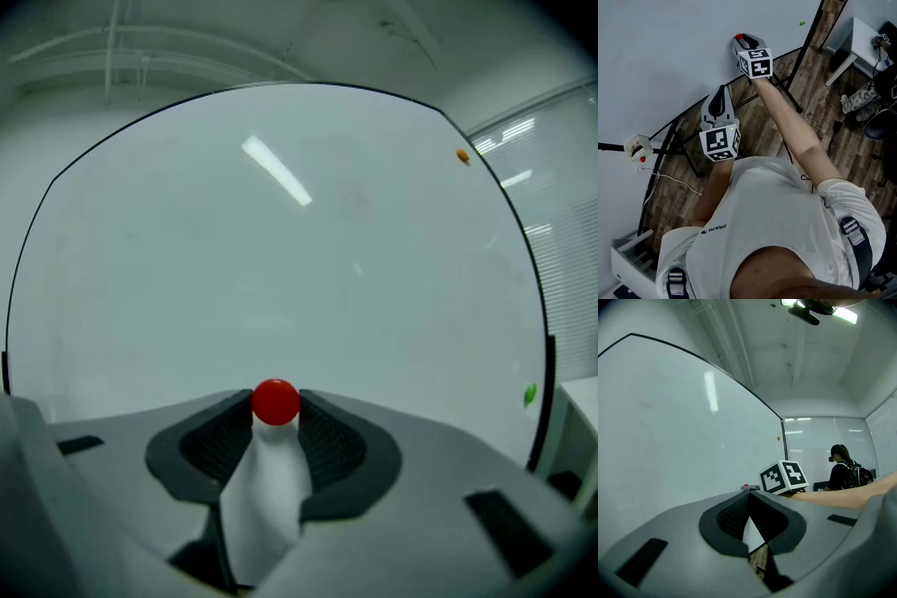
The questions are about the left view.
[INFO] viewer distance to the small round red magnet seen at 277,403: 3.9 in
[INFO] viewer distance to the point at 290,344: 5.3 in
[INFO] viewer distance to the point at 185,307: 5.2 in
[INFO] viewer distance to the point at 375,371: 5.3 in
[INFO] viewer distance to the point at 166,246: 5.6 in
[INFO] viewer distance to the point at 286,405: 3.9 in
